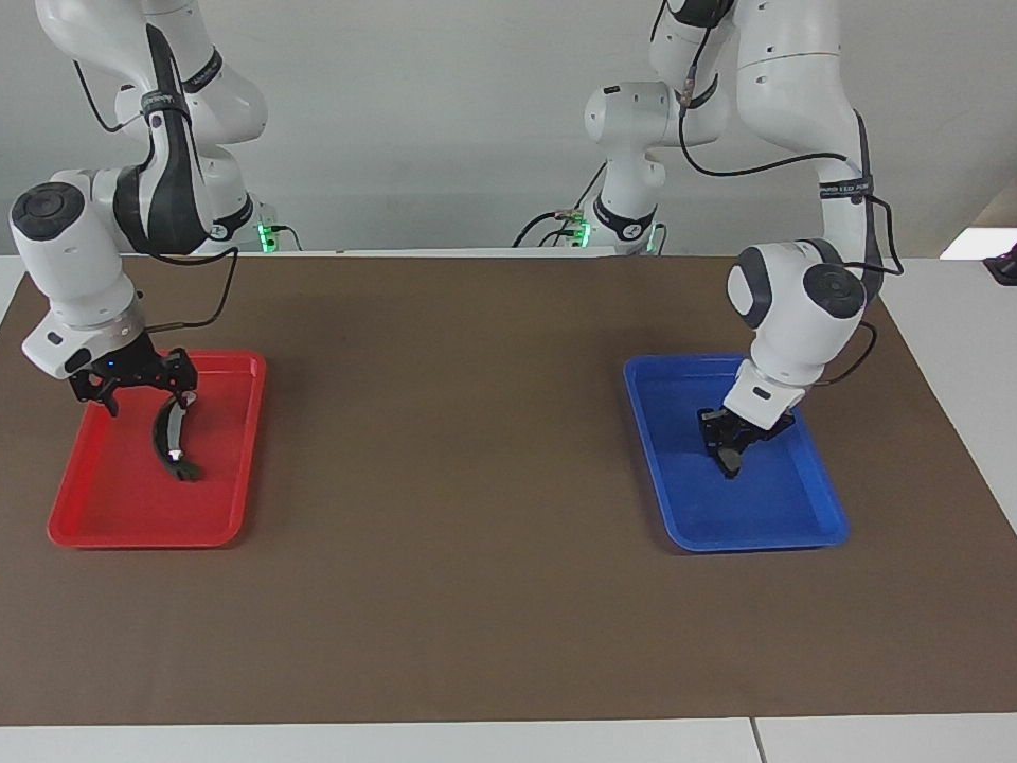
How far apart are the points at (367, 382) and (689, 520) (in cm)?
53.5
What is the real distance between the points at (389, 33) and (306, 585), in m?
1.264
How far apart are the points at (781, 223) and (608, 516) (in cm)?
155.7
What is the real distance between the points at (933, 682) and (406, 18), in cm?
155.0
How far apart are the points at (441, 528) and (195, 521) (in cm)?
34.9
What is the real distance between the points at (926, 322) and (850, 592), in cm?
59.2
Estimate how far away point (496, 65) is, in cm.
159.1
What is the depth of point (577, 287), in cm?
120.9
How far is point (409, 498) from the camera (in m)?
0.954
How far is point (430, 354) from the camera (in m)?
1.107
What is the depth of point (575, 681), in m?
0.813
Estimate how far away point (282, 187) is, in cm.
185.7
